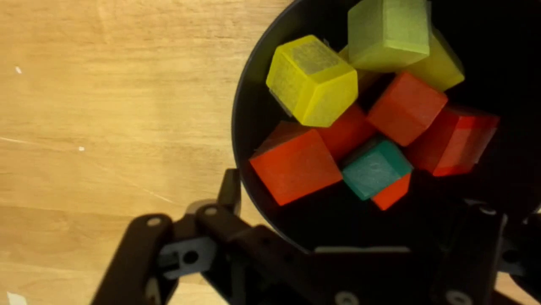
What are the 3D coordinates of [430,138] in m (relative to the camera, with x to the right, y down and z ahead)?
(0.095, -0.009, 0.185)

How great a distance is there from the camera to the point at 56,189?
293 mm

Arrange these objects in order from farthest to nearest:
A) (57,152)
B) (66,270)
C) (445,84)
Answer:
(66,270)
(57,152)
(445,84)

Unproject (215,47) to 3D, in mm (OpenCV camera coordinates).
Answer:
(-40, -76, 221)

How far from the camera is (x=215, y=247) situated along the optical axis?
0.361 feet

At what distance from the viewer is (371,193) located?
0.19m

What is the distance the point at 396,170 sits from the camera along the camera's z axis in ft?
0.61

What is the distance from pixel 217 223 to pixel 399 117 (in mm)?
117

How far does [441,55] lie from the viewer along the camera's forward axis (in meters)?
0.17

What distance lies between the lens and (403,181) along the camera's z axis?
191 millimetres

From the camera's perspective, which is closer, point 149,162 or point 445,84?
point 445,84

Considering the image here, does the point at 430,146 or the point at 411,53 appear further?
the point at 430,146

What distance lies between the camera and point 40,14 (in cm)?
23.0

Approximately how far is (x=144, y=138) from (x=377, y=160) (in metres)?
0.18

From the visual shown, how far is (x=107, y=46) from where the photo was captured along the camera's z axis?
23.2 cm

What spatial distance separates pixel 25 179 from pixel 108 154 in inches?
3.87

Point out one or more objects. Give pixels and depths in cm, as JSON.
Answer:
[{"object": "small green block", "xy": [376, 169], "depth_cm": 18.7}, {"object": "red block", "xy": [297, 167], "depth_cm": 18.8}, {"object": "bright yellow block", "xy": [312, 80], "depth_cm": 15.6}]

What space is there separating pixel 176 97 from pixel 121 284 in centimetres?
18.1
